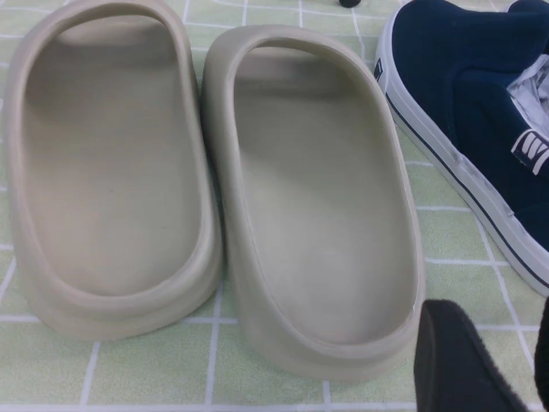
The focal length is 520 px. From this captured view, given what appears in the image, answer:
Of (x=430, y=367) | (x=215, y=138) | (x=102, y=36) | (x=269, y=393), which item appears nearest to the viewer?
(x=430, y=367)

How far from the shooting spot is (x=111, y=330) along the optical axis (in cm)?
21.6

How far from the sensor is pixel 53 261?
0.222 metres

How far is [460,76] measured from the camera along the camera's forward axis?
29.2cm

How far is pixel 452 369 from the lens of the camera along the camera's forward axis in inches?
3.42

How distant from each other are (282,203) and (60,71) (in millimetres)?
156

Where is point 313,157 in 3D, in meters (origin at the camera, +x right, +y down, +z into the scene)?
(0.022, -0.027, 0.290)

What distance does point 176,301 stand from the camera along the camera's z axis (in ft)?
0.709

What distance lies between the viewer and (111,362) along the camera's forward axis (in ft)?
0.711

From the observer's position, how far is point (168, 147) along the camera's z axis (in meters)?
0.275

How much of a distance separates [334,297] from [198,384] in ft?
0.221

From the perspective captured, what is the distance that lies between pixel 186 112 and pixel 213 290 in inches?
3.65

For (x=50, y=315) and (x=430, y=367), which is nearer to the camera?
(x=430, y=367)

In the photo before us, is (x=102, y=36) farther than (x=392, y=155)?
Yes

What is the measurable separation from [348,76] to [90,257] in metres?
0.156

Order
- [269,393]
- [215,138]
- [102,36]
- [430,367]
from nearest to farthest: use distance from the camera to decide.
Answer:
[430,367]
[269,393]
[215,138]
[102,36]

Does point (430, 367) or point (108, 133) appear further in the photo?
point (108, 133)

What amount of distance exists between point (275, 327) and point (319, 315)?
2.6 cm

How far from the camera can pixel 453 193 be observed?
307 mm

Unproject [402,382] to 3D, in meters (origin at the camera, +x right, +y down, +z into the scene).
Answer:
(0.055, 0.076, 0.218)

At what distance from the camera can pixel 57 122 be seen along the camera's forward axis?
28.8cm

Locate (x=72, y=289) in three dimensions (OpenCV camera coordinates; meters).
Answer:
(-0.078, 0.032, 0.205)

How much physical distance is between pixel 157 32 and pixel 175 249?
0.503 feet
